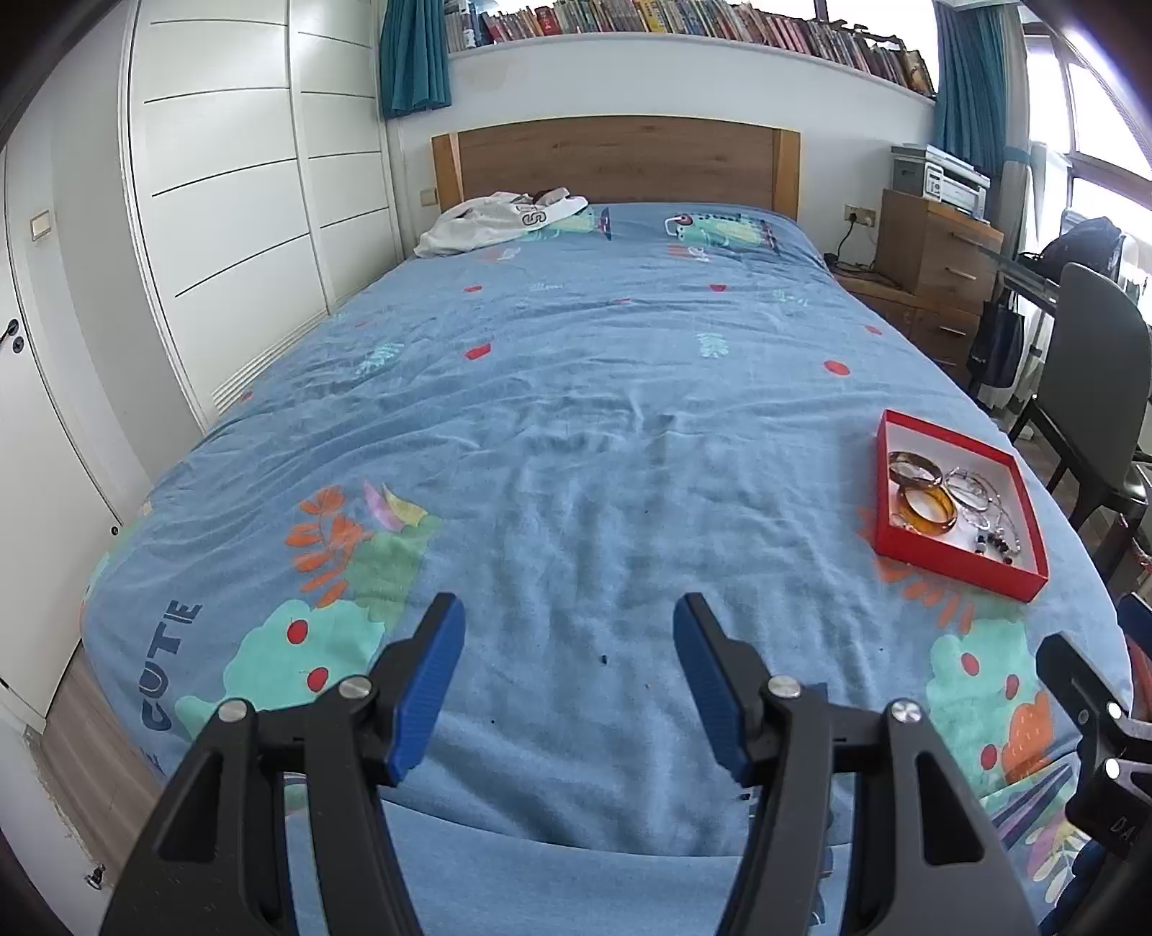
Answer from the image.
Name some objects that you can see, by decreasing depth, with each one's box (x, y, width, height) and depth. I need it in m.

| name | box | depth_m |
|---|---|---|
| white cloth | [415, 189, 173, 69] | 1.314 |
| brown bangle | [888, 451, 55, 39] | 0.373 |
| brown bangle | [897, 486, 60, 50] | 0.325 |

